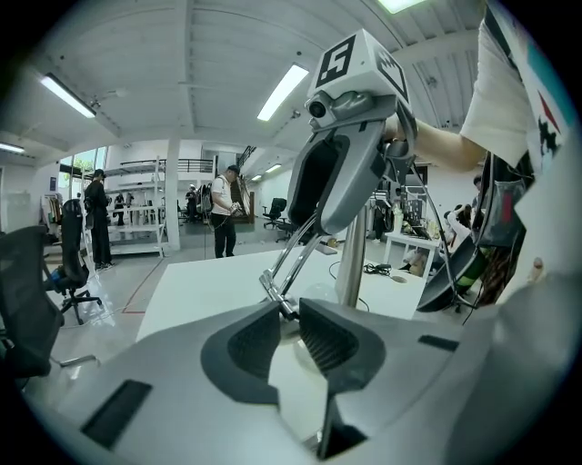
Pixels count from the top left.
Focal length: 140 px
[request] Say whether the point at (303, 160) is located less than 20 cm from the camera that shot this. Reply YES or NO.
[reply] YES
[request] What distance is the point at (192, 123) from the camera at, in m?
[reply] 2.284 m
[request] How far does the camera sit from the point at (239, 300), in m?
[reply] 0.336 m
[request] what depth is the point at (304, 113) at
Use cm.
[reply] 251.5 cm
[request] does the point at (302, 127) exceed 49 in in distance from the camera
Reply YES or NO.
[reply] YES
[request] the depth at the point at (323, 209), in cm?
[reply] 9.5 cm
